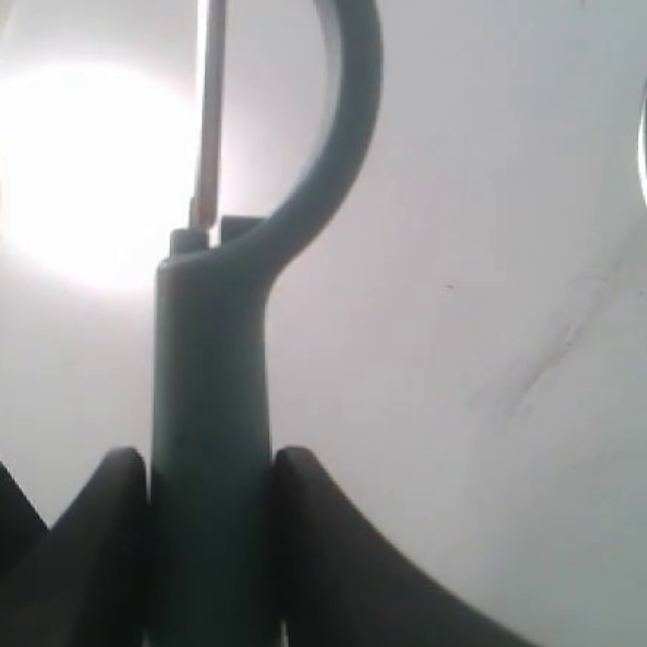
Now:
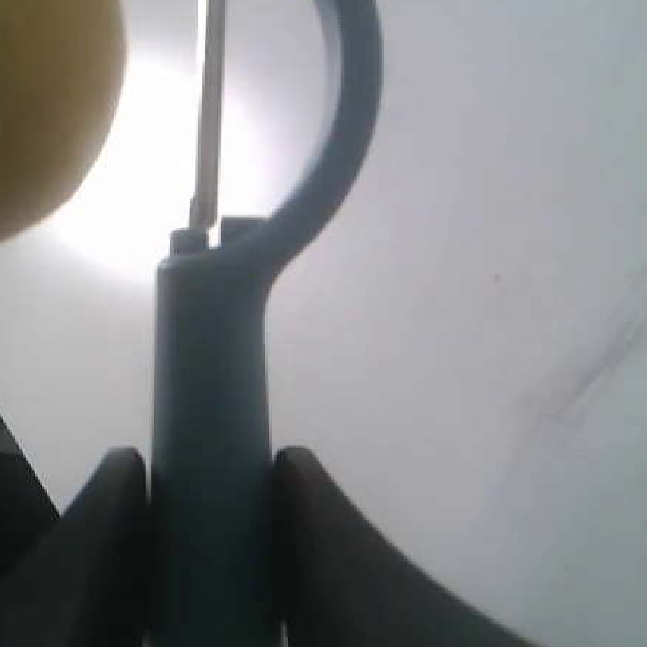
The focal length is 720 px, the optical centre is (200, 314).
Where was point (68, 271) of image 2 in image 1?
[41, 285]
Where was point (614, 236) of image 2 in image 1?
[554, 246]
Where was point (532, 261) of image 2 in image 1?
[483, 269]
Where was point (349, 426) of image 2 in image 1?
[323, 426]
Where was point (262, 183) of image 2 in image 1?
[231, 198]
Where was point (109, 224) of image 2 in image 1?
[81, 238]
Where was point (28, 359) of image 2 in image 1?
[4, 372]
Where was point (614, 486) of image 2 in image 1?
[562, 470]
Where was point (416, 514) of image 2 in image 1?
[388, 504]
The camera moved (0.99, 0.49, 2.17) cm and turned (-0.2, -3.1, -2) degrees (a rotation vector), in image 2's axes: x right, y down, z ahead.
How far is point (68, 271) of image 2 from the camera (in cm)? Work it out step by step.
In image 1: (41, 285)
Lens distortion: small
Without the rotation = (41, 285) rotated by (0.2, 3.1, 2) degrees = (83, 278)
Disparity in x = 83 - 68 = 15 px
Pixels from centre = 83 - 200 = -117 px
Depth = (focal length * move right - pixels from centre * move ahead) / disparity = (720 * 0.99 - (-117) * 2.17) / 15 = (712.8 - (-253.89)) / 15 = 966.69 / 15 = 64.4 cm
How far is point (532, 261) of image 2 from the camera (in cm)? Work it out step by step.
In image 1: (483, 269)
Lens distortion: small
Without the rotation = (483, 269) rotated by (0.2, 3.1, 2) degrees = (531, 276)
Disparity in y = 276 - 261 = 15 px
Pixels from centre = 276 - 314 = -38 px
Depth = (focal length * move down - pixels from centre * move ahead) / disparity = (720 * 0.49 - (-38) * 2.17) / 15 = (352.8 - (-82.46)) / 15 = 435.26 / 15 = 29.0 cm
